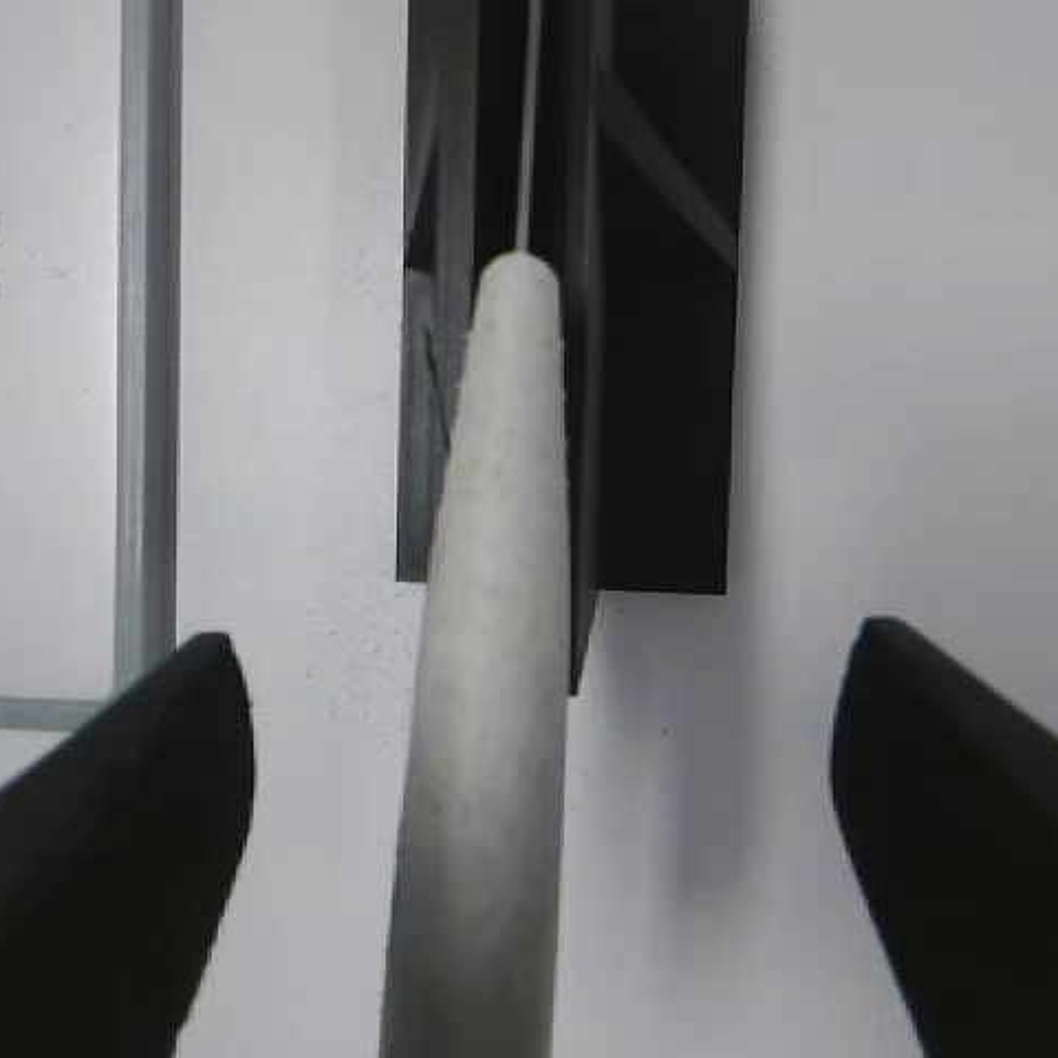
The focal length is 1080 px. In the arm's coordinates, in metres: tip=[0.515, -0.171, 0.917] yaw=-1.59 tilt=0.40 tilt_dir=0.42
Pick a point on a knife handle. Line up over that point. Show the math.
Knife handle: pixel (492, 660)
Where the gripper would land: (546, 716)
Gap right in the picture ~ -0.005 m
Gap up in the picture ~ 0.007 m
Picture right, in the arm's axes = (cos(yaw), sin(yaw)) = (cos(-1.59), sin(-1.59)) = (-0.019, -1.000)
Picture up, in the arm's axes = (-sin(yaw), cos(yaw)) = (1.000, -0.019)
Move = gap right * picture right + gap up * picture up = -0.005 * (-0.019, -1.000) + 0.007 * (1.000, -0.019) = (0.007, 0.005) m
New position = tip + move = (0.515, -0.171) + (0.007, 0.005) = (0.522, -0.166) m
Distance to move = sqrt(0.007**2 + 0.005**2) = 0.009 m
Lined up already (within 0.02 m)? 0.009 < 0.02, so yes
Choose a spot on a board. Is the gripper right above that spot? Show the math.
Board: pixel (148, 441)
Where the gripper would land: (546, 716)
Gap right in the picture ~ -0.116 m
Gap up in the picture ~ 0.028 m
Picture right, in the arm's axes = (cos(yaw), sin(yaw)) = (cos(-1.59), sin(-1.59)) = (-0.019, -1.000)
Picture up, in the arm's axes = (-sin(yaw), cos(yaw)) = (1.000, -0.019)
Move = gap right * picture right + gap up * picture up = -0.116 * (-0.019, -1.000) + 0.028 * (1.000, -0.019) = (0.030, 0.115) m
New position = tip + move = (0.515, -0.171) + (0.030, 0.115) = (0.545, -0.056) m
Distance to move = sqrt(0.030**2 + 0.115**2) = 0.119 m
Lined up (within 0.02 m)? 0.119 >= 0.02, so no
